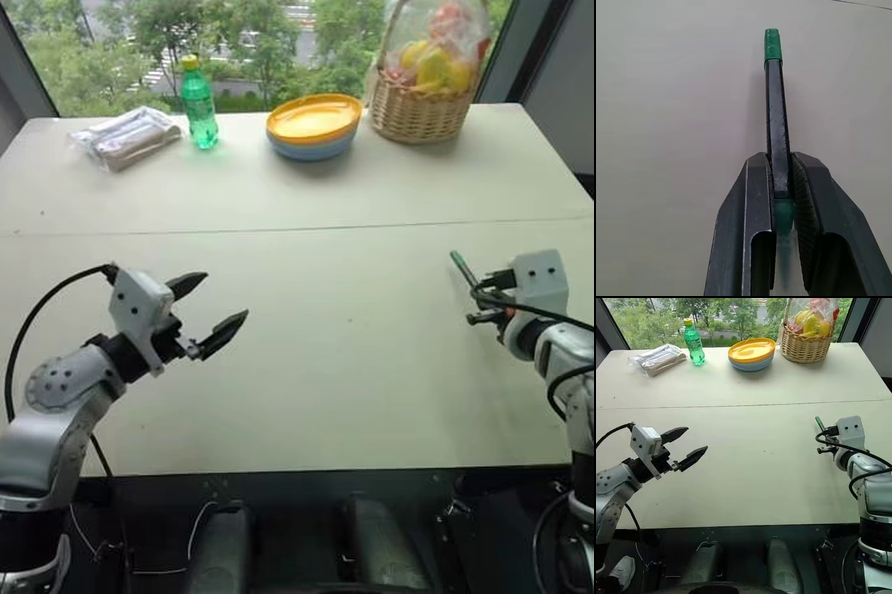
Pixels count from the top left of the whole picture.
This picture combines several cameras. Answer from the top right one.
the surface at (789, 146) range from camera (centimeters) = 9.7
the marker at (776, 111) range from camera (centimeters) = 10.4
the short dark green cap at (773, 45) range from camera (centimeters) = 12.6
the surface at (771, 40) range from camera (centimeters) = 12.8
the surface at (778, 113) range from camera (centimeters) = 10.4
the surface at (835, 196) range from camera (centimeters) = 6.7
